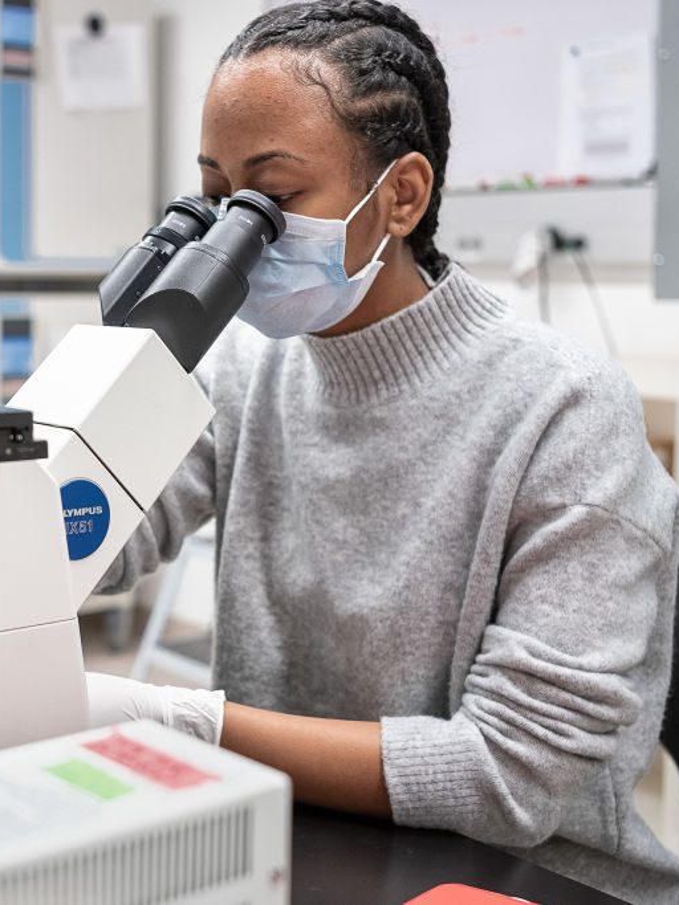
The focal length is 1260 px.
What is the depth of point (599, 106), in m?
2.43
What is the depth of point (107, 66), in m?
3.14
